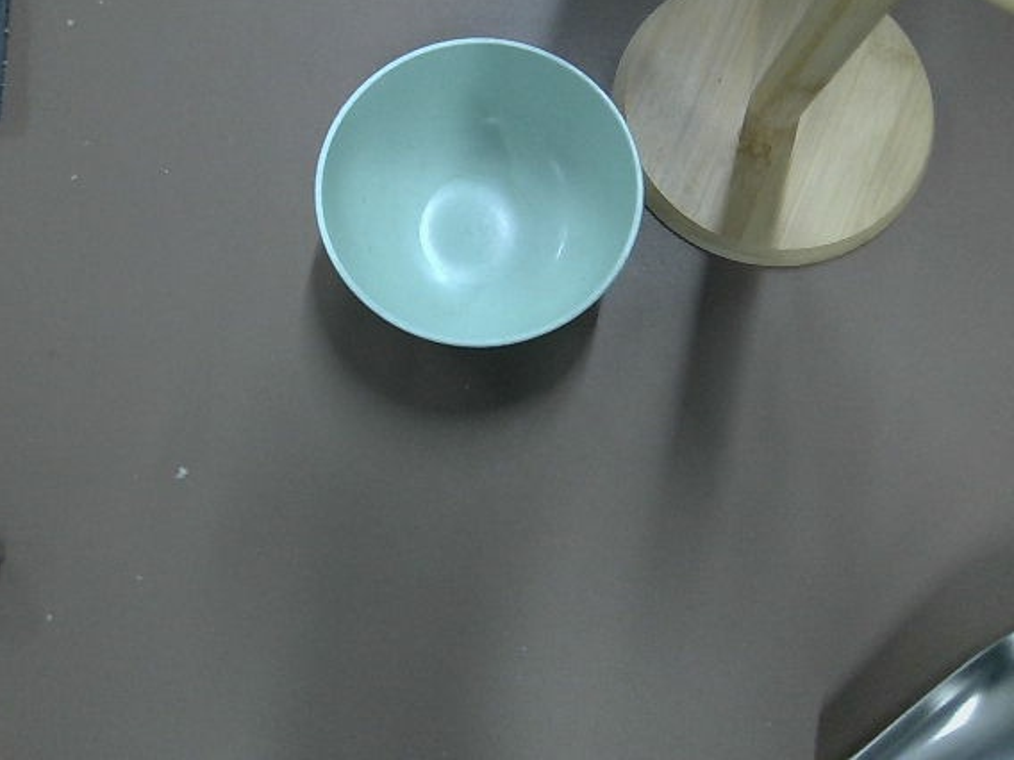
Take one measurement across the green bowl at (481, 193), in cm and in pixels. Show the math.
Real span: about 13.2 cm
Edges: (316, 192), (641, 192)
Span in pixels = 641 - 316 = 325 px
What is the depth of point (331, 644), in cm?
35.5
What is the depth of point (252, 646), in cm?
35.6
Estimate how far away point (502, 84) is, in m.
0.362
